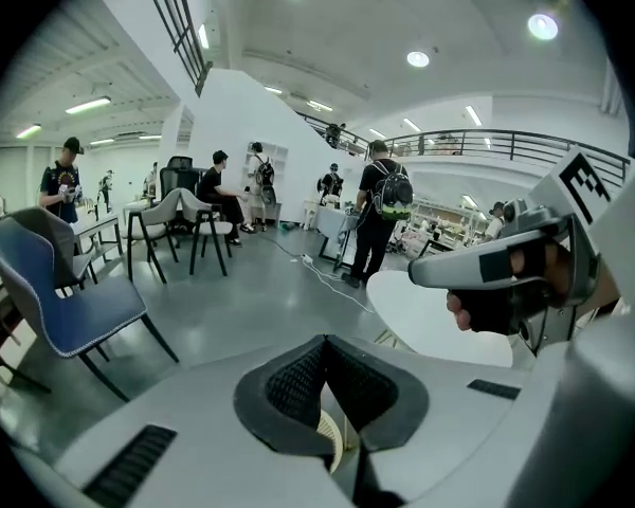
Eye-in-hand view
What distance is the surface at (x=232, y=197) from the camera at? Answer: 2190 millimeters
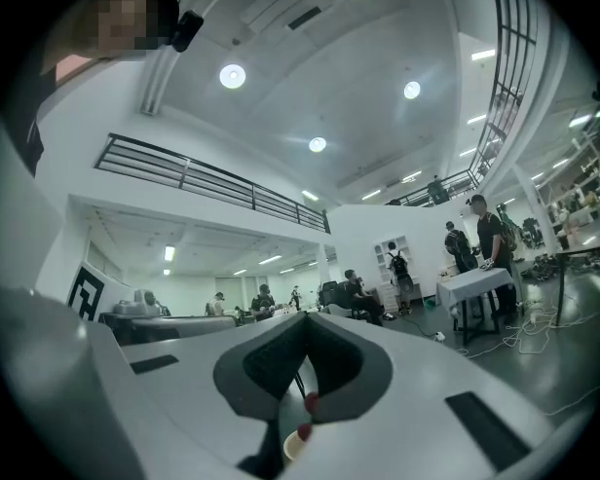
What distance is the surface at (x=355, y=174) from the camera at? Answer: 6817 millimeters
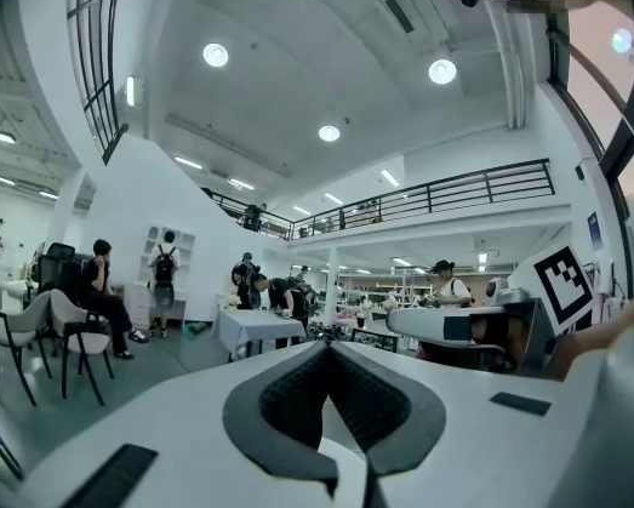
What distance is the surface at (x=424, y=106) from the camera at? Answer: 3721 millimeters
